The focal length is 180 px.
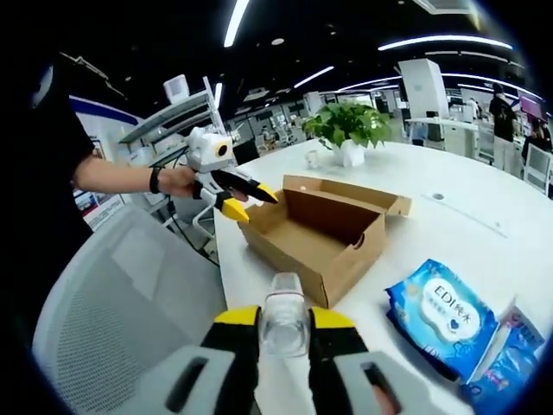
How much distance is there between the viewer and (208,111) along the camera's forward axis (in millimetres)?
2658

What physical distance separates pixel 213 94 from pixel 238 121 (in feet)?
6.725

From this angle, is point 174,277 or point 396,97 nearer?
point 174,277

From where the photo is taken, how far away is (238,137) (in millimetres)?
5655

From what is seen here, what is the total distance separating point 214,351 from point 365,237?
0.237m

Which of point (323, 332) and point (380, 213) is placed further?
point (380, 213)

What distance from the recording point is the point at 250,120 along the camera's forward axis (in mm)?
5658

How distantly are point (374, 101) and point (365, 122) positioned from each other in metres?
6.123

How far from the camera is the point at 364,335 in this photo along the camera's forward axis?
19.6cm

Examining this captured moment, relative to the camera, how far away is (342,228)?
1.202 feet

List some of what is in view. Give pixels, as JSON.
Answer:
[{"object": "clear plastic bottle", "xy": [283, 313]}]

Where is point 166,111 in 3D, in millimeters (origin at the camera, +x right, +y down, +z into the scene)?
(-1464, -1380, 1590)

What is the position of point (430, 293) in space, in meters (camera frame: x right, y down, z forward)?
(0.192, 0.094, 0.168)

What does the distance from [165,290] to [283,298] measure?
0.779ft

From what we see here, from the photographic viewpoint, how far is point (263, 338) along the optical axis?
3.16 inches

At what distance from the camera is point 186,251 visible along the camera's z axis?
14.50 inches

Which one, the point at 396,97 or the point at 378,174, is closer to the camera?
the point at 378,174

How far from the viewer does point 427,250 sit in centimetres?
27.0
